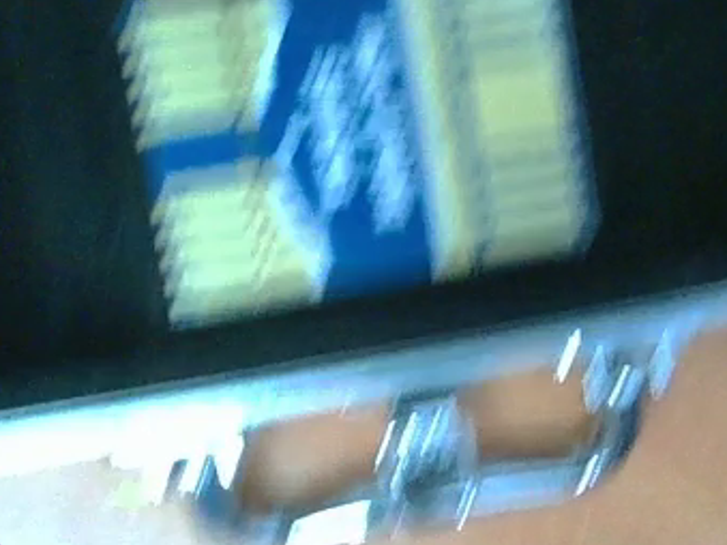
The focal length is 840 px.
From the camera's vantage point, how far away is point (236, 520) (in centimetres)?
20.5

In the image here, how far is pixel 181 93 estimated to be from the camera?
0.176 m

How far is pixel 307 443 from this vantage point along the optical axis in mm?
206

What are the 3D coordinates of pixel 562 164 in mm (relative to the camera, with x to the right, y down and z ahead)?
(43, -23, 180)

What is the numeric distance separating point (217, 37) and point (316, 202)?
39 millimetres

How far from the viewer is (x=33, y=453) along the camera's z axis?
175mm

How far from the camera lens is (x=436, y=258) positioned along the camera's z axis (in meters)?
0.179

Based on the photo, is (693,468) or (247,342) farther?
(693,468)

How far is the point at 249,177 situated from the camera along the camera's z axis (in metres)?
0.177

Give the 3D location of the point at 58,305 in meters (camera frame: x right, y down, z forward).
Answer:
(-0.065, 0.007, 0.185)

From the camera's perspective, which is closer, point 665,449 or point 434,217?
point 434,217

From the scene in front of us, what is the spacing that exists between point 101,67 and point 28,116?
0.066 ft

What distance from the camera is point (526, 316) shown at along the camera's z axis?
17.8cm

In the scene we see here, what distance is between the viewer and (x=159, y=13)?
0.575 feet

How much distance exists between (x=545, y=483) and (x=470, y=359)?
52 mm

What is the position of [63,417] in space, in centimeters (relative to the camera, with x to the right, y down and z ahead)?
(-6.2, 3.0, 17.6)

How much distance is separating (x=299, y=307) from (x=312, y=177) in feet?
0.090

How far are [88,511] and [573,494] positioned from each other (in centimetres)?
11.9

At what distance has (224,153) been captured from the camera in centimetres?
17.7

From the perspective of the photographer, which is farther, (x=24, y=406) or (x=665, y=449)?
(x=665, y=449)

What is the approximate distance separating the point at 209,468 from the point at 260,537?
0.021 metres
